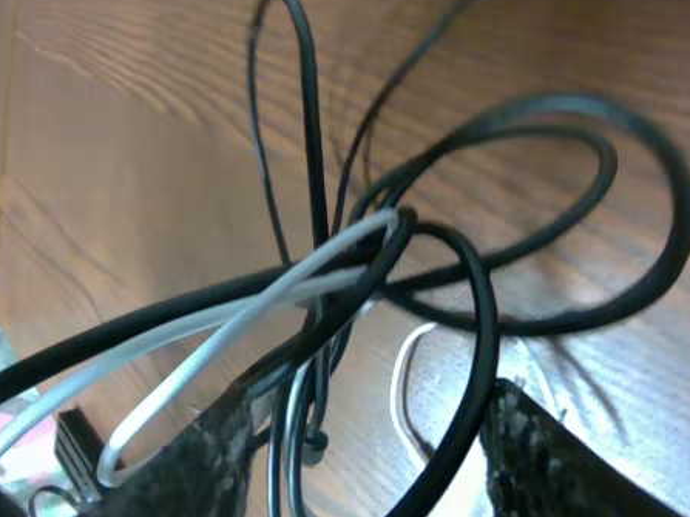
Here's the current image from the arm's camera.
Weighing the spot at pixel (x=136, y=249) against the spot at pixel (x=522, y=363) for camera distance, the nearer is the spot at pixel (x=522, y=363).
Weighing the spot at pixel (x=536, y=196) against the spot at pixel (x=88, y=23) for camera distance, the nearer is the spot at pixel (x=536, y=196).
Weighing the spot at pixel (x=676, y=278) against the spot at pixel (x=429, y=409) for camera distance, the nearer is the spot at pixel (x=676, y=278).
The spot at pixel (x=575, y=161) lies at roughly 21.8 centimetres from the camera.
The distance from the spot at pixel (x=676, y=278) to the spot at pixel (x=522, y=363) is 7.7 centimetres.
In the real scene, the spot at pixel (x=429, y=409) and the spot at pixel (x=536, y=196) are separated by 12.8 centimetres, point to point.
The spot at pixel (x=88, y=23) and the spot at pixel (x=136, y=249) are 26.4 centimetres apart.
